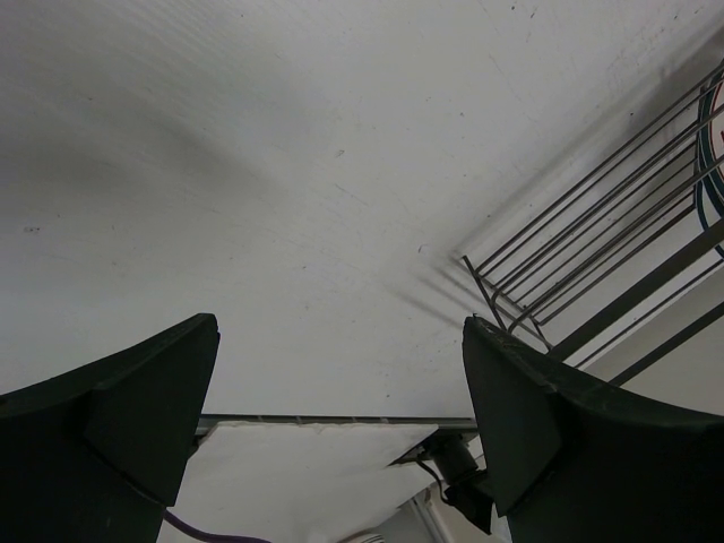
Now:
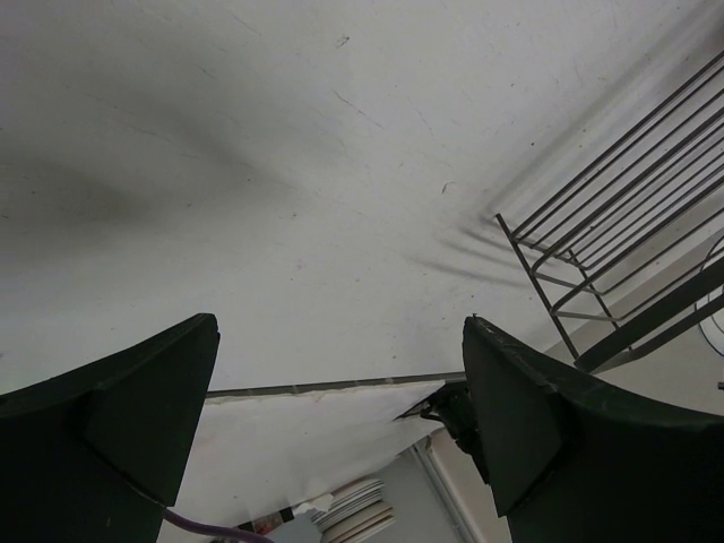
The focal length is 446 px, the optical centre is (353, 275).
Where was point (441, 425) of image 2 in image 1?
[440, 478]
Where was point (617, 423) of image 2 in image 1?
on the gripper
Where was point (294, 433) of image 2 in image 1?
[297, 467]
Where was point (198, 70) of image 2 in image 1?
[247, 170]
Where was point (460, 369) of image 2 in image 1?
[451, 413]
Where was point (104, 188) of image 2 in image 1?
[178, 243]
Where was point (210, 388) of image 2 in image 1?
[229, 411]
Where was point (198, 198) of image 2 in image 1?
[237, 251]
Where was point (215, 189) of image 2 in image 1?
[250, 245]
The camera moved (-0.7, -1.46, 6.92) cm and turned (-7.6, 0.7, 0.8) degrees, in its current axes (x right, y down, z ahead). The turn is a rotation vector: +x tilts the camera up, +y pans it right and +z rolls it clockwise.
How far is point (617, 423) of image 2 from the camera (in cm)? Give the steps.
In image 1: it moves with the camera, so can't triangulate
Estimated depth ~ 6.1 cm
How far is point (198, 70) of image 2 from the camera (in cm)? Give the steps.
In image 1: (247, 170)
Lens distortion: small
Corrected for the turn = (247, 170) rotated by (7.6, -0.7, -0.8) degrees = (235, 106)
Parallax in x = 235 - 198 = 37 px
Pixels from centre = 235 - 353 = -118 px
Depth = (focal length * move right - pixels from centre * move ahead) / parallax = (446 * (-0.7) - (-118) * 6.92) / 37 = (-312.2 - (-816.56)) / 37 = 504.36 / 37 = 13.6 cm
